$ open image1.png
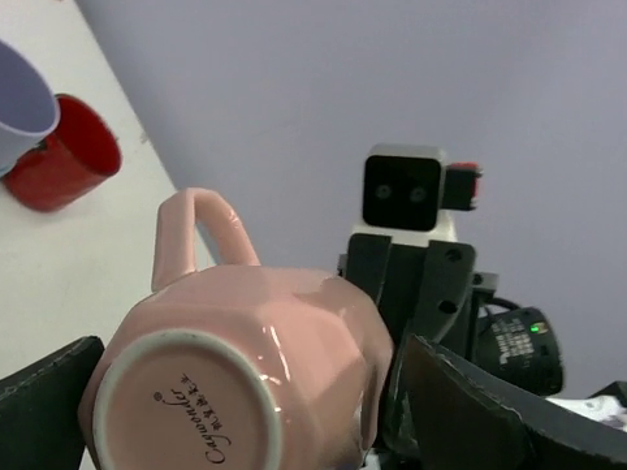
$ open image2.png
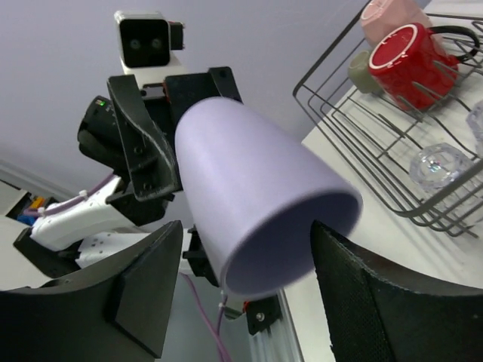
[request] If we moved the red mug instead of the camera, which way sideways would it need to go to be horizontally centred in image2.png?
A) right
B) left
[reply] B) left
